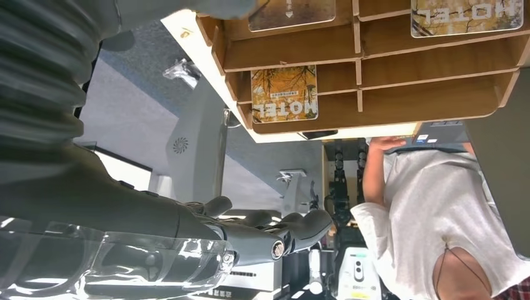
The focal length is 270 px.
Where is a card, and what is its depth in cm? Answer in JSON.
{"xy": [284, 87], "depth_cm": 22.0}
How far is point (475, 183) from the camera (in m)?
0.852
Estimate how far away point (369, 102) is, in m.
0.227
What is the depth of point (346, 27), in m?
0.200
